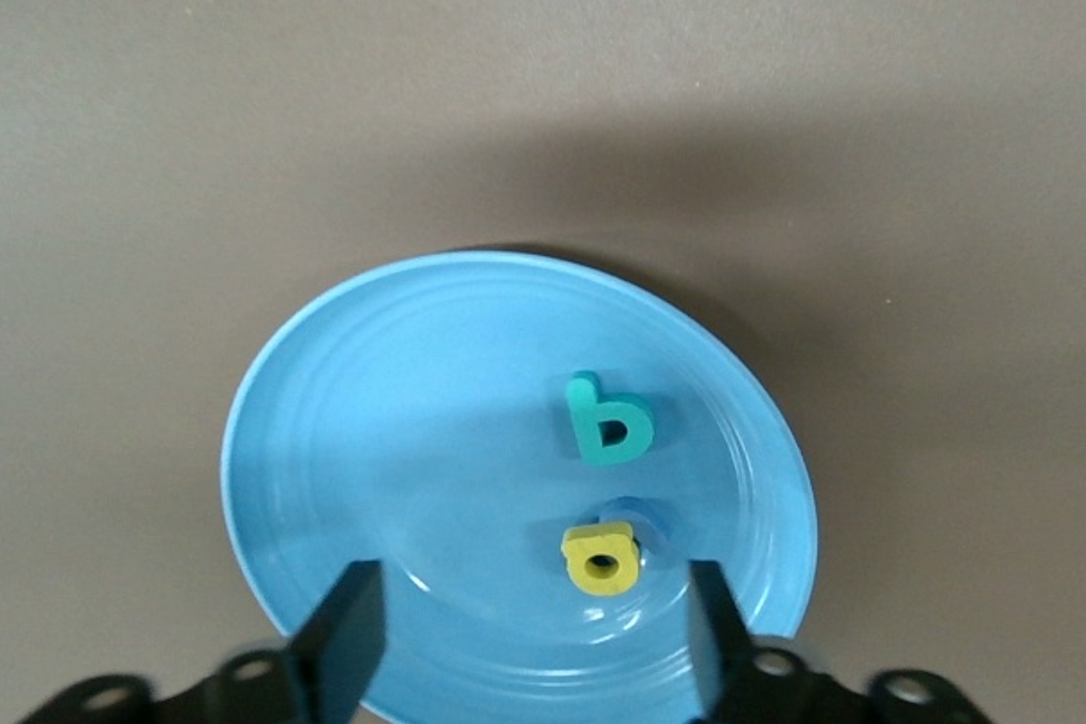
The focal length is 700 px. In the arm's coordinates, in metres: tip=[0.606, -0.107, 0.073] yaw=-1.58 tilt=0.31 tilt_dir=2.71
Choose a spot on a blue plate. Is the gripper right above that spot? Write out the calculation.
Blue plate: at (357, 429)
Where the gripper would land: (575, 435)
Gap right in the picture ≈ -0.075 m
Gap up in the picture ≈ 0.000 m
Picture right, in the arm's axes = (cos(yaw), sin(yaw)) = (cos(-1.58), sin(-1.58)) = (-0.009, -1.000)
Picture up, in the arm's axes = (-sin(yaw), cos(yaw)) = (1.000, -0.009)
Move = gap right × picture right + gap up × picture up = -0.075 × (-0.009, -1.000) + 0.000 × (1.000, -0.009) = (0.001, 0.075) m
Goal = tip + move = (0.606, -0.107) + (0.001, 0.075) = (0.607, -0.032) m
Distance to move = √(0.001² + 0.075²) = 0.075 m
Lined up (within 0.02 m)? 0.075 ≥ 0.02, so no
